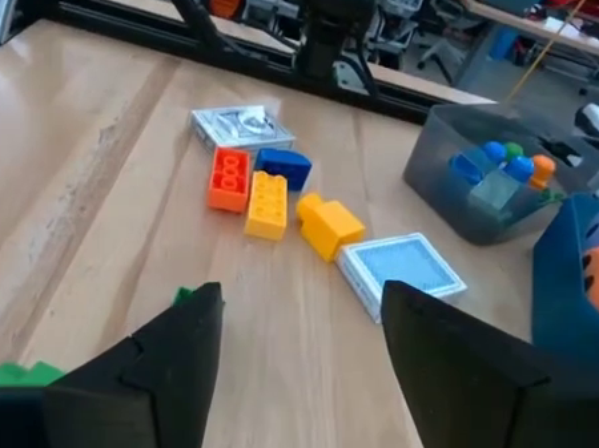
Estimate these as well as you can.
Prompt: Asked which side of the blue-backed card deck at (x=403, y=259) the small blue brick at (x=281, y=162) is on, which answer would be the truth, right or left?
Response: left

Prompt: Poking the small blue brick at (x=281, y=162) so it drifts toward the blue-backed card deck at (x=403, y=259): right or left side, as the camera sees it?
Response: left

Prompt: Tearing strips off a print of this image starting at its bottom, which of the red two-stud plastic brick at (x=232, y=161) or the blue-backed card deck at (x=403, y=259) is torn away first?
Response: the blue-backed card deck

